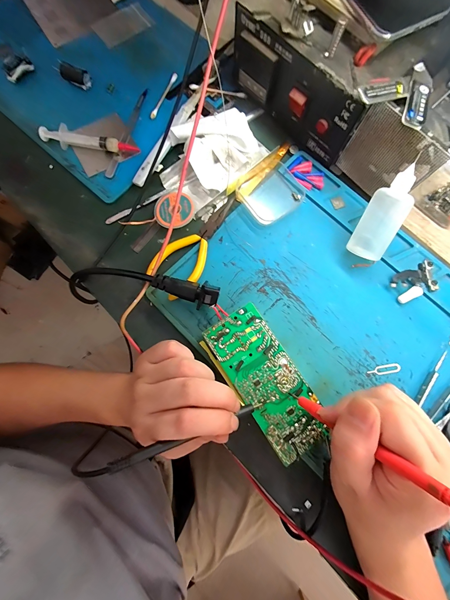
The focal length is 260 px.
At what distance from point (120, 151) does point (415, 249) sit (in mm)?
346

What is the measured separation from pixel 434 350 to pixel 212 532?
41.7cm

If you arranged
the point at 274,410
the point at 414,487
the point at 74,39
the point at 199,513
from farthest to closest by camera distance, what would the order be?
the point at 199,513 > the point at 74,39 > the point at 274,410 > the point at 414,487

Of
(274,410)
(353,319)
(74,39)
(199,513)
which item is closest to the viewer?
(274,410)

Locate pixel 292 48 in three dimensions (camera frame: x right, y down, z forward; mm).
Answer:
(62, -228, 235)

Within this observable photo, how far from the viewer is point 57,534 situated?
0.210 metres

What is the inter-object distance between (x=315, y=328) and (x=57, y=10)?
1.662ft

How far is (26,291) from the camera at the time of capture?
105.8 centimetres

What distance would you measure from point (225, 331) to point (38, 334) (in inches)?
45.11

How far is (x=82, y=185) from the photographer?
0.974ft

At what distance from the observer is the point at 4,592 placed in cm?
16.3

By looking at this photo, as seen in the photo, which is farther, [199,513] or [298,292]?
[199,513]

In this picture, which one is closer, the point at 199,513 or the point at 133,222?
the point at 133,222

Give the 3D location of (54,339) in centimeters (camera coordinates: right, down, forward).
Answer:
(-73.4, 16.9, 111.2)

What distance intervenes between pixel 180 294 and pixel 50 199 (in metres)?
0.194

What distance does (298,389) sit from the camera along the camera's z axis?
231 millimetres

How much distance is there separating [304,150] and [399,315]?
0.703ft

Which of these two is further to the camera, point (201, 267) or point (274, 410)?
point (201, 267)

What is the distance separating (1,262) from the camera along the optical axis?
1019mm

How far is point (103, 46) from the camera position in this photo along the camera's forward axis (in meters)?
0.327

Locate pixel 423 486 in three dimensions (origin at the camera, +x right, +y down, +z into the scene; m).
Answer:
(0.097, 0.091, 0.127)

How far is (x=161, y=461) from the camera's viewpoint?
41.9 cm

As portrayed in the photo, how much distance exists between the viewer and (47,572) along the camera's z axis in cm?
18.8
